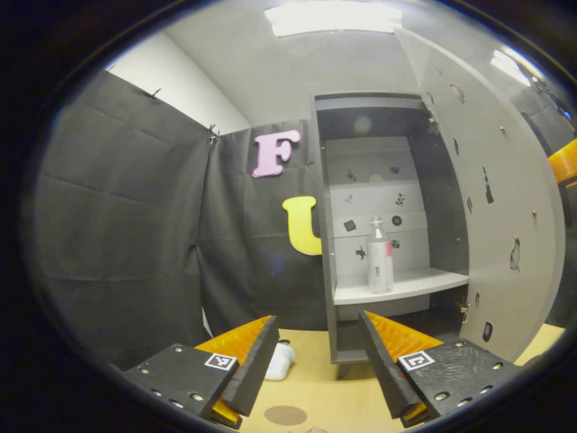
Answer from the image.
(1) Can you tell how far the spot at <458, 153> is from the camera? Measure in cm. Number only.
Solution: 30.6
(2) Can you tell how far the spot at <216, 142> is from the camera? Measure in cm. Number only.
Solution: 124.3
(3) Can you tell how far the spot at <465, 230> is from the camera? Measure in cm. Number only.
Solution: 32.5
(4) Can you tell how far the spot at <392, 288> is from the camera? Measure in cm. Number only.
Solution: 39.2
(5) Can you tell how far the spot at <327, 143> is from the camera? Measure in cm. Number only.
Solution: 78.0
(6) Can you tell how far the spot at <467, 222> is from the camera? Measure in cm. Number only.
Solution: 31.5
